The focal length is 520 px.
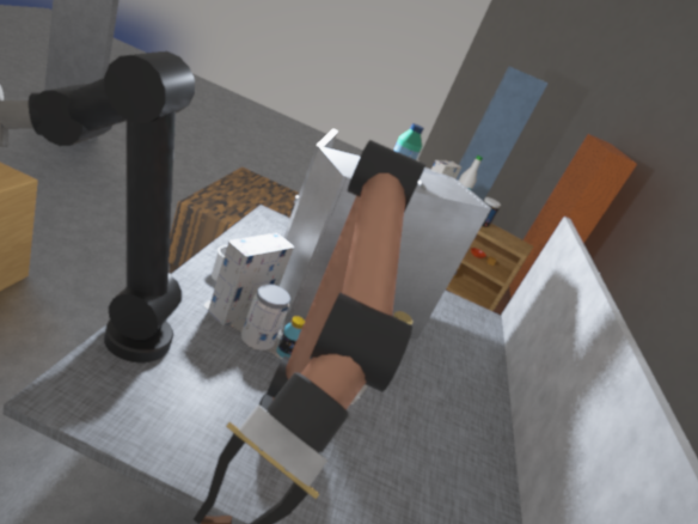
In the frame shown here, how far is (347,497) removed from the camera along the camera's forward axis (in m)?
0.951

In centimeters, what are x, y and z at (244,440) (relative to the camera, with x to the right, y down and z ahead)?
(-10.8, 18.5, 53.0)

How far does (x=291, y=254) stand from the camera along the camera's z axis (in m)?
1.273

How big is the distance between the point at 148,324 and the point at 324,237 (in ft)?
1.375

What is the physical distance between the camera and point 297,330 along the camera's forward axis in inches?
46.71

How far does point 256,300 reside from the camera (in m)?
1.160

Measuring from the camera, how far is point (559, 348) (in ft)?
4.164

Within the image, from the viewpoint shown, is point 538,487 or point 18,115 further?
point 538,487

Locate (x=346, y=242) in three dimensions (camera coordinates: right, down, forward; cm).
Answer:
(-0.5, -3.0, 79.5)

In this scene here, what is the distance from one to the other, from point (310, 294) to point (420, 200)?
1.139 feet

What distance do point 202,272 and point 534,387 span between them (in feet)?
3.006

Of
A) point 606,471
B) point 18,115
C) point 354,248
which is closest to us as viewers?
point 354,248

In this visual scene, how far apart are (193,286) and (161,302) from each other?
320 millimetres

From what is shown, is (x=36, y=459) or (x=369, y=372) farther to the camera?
(x=36, y=459)

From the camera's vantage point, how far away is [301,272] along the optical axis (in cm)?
123.3

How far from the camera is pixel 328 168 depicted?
117.3cm

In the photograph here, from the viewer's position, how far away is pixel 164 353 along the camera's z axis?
1066 mm
